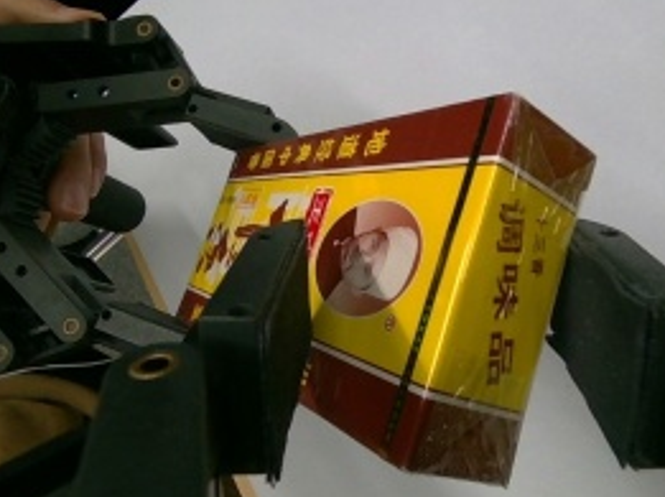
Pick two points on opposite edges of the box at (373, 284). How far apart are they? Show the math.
Real span ≈ 5.4 cm
Endpoints: (336, 425), (420, 112)
Span in the image = √((420 - 336)² + (425 - 112)²) = 324 px
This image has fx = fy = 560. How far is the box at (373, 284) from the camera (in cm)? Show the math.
Distance = focal length × real span / span in the image = 560 × 5.4 / 324 = 9.3 cm
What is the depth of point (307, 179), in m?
0.14
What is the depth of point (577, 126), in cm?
27.3
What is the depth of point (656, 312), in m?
0.07
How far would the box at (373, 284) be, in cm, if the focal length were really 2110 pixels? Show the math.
Distance = focal length × real span / span in the image = 2110 × 5.4 / 324 = 35.2 cm
